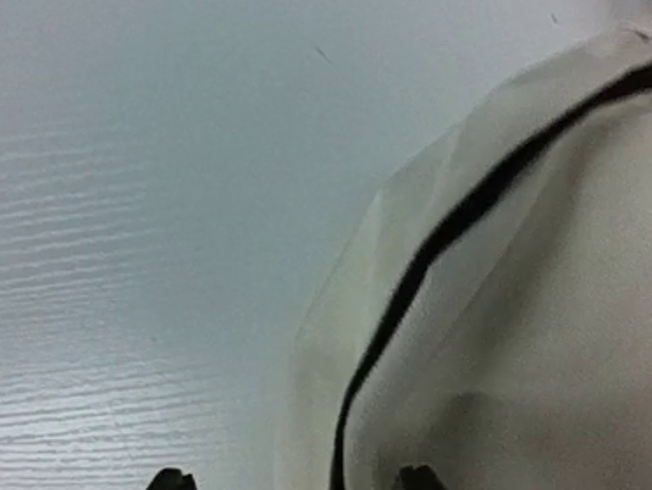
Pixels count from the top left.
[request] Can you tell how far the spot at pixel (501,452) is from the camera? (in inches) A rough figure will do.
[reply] Its depth is about 9 inches.
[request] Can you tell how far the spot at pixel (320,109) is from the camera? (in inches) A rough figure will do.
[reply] Its depth is about 10 inches.
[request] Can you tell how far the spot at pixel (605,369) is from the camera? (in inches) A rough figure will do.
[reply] Its depth is about 9 inches.
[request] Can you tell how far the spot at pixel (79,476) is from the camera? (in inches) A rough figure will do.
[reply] Its depth is about 8 inches.
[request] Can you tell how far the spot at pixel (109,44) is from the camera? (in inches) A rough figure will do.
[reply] Its depth is about 9 inches.
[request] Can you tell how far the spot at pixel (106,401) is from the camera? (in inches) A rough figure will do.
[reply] Its depth is about 8 inches.
